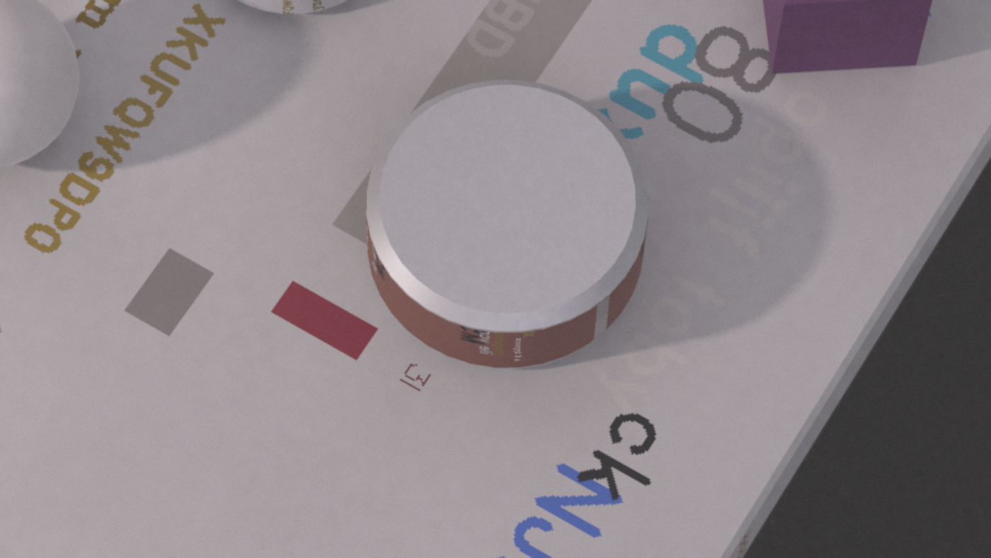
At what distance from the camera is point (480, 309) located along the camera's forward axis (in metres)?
1.071

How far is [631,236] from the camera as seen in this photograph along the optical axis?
108.3 cm

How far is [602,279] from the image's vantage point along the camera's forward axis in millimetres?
1077

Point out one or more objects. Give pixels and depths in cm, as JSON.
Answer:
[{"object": "can", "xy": [506, 224], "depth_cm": 108.4}]

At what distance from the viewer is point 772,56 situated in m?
1.141

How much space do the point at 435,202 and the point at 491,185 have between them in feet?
0.058

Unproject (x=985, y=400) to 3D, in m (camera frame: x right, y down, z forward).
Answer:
(0.251, 0.062, 1.860)

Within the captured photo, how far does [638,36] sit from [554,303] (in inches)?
4.70

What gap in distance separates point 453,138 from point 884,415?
797mm

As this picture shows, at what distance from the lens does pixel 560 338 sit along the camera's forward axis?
108.5cm

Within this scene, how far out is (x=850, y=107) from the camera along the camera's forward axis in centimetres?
114.3

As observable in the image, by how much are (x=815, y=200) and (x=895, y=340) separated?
75.6 cm

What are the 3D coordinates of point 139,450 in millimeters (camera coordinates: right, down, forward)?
(-107, 51, 1088)

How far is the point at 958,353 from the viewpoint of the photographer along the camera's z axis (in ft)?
6.140

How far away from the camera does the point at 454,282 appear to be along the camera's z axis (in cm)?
107.5

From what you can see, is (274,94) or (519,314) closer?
(519,314)

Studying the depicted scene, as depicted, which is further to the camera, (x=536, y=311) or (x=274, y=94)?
(x=274, y=94)
